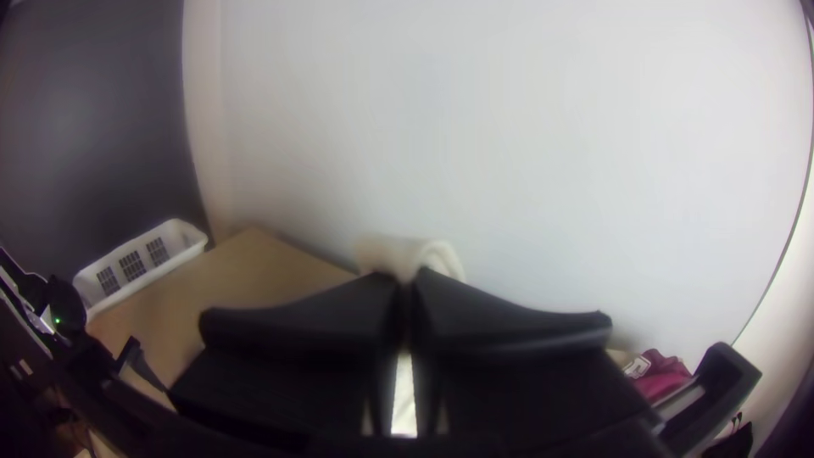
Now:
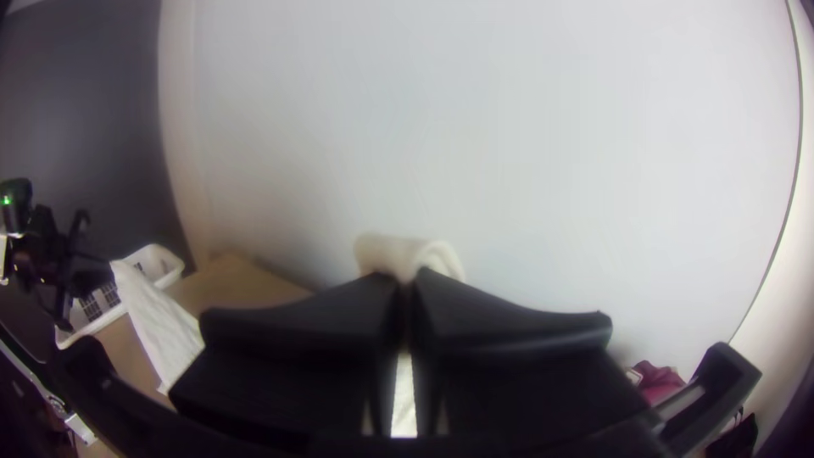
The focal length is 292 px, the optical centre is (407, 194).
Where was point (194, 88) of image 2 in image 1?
[220, 68]
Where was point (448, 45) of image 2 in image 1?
[478, 33]
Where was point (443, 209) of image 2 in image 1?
[468, 190]
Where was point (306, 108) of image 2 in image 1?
[336, 89]
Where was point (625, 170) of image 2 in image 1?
[641, 162]
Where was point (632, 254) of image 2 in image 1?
[646, 243]
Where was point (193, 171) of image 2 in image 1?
[217, 150]
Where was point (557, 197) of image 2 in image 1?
[577, 183]
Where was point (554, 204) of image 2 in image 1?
[574, 190]
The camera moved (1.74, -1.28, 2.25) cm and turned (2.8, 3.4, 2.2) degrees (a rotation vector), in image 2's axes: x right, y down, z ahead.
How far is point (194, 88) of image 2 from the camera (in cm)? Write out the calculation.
Same point in image 1: (220, 68)
Lens distortion: too large to triangulate
Depth ≈ 84.0 cm
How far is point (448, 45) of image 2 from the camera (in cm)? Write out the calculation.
Same point in image 1: (478, 33)
Lens distortion: too large to triangulate
Depth ≈ 44.8 cm
